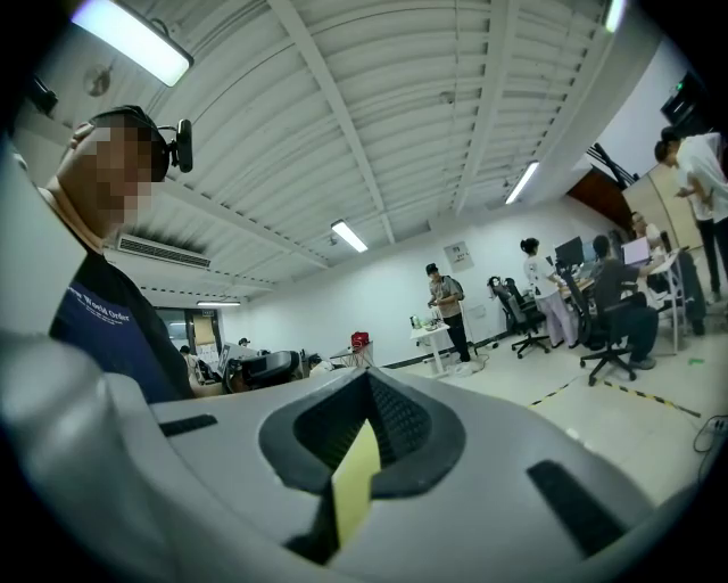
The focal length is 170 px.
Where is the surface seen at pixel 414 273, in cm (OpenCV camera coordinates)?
(108.7, -28.7, 368.2)

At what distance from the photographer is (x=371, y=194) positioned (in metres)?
2.212

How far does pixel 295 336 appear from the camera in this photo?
429.6 centimetres

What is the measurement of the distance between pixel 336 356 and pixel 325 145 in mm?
3206

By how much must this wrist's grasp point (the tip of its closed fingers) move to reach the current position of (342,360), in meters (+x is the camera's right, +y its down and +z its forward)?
(-0.436, 1.415, 3.149)

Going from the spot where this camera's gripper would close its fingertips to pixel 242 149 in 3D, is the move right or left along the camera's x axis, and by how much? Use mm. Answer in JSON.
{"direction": "left", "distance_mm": 1140}

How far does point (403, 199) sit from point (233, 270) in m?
3.747

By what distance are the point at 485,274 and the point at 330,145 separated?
11.554 ft

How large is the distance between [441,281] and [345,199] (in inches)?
81.78

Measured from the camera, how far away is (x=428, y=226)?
12.357 ft

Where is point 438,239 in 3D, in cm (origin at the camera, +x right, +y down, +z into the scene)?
(158.4, -102.0, 347.4)

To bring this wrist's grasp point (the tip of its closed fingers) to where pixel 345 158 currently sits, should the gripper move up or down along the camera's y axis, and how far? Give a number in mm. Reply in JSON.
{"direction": "up", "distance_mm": 1509}

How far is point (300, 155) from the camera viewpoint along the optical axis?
1472 mm

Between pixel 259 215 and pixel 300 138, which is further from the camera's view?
pixel 259 215

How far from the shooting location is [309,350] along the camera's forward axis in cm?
415.5

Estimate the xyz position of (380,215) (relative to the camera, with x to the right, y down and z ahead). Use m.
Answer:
(0.264, -1.224, 2.822)

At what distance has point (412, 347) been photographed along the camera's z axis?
356.1 cm

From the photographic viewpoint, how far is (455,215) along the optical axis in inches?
134.36

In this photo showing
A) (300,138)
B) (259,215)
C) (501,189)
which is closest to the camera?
(300,138)

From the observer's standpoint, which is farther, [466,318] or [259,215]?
[466,318]

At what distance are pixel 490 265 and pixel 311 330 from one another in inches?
174.92

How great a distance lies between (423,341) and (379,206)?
9.227 feet

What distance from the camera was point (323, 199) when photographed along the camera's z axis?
7.392 feet

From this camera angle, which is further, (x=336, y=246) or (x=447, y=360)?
(x=336, y=246)

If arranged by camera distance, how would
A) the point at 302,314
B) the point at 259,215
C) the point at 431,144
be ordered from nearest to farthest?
the point at 431,144 → the point at 259,215 → the point at 302,314

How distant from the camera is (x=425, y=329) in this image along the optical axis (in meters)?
2.705

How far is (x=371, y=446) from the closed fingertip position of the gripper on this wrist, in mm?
743
